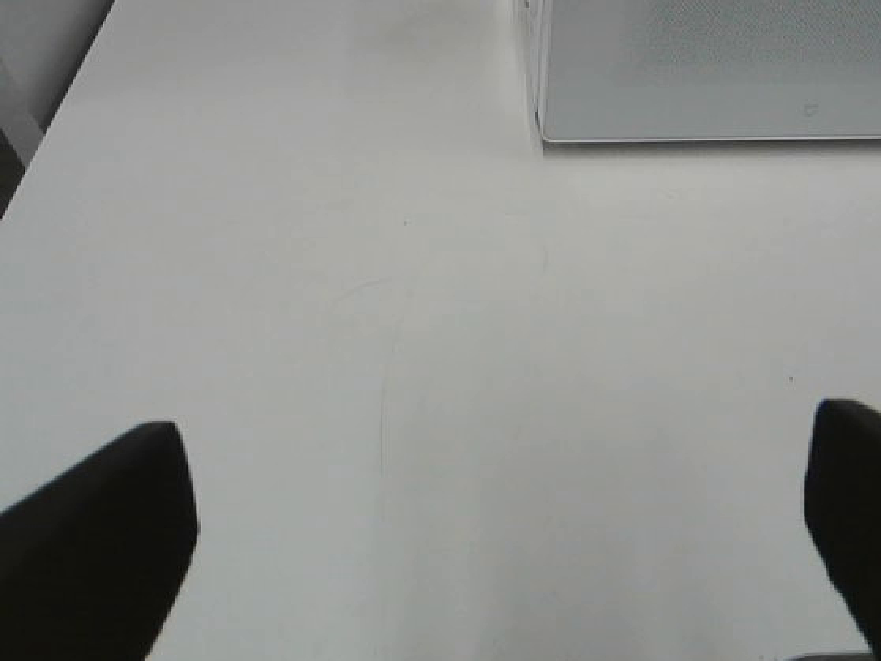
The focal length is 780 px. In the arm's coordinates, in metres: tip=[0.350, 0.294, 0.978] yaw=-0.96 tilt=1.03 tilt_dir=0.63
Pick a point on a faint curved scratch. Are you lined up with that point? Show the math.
Faint curved scratch: at (367, 284)
Spot straight below the gripper: below the image
Error right in the image ≈ -0.080 m
Error up in the image ≈ 0.240 m
Image right, in the arm's axes = (cos(yaw), sin(yaw)) = (cos(-0.96), sin(-0.96)) = (0.574, -0.819)
Image up, in the arm's axes = (-sin(yaw), cos(yaw)) = (0.819, 0.574)
Move = error right * image right + error up * image up = -0.080 * (0.574, -0.819) + 0.240 * (0.819, 0.574) = (0.151, 0.203) m
New position = tip + move = (0.350, 0.294) + (0.151, 0.203) = (0.501, 0.497) m
Distance to move = sqrt(0.151^2 + 0.203^2) = 0.253 m
Lined up (within 0.02 m)? 0.253 >= 0.02, so no
